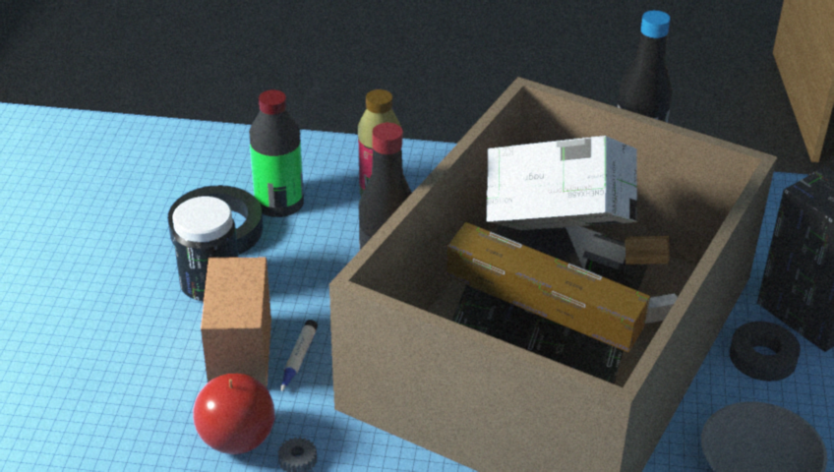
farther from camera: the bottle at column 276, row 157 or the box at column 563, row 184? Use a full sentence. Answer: Between the bottle at column 276, row 157 and the box at column 563, row 184, the greater distance from the camera belongs to the bottle.
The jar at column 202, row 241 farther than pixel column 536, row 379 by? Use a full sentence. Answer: The extra depth of the jar at column 202, row 241 over pixel column 536, row 379 is 0.24 m.
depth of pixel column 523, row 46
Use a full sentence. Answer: The z-distance from the camera to pixel column 523, row 46 is 3.05 m.
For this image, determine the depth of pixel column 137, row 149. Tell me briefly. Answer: The depth of pixel column 137, row 149 is 1.69 m.
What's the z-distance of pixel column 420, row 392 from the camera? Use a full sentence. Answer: Looking through the camera, pixel column 420, row 392 is about 1.28 m away.
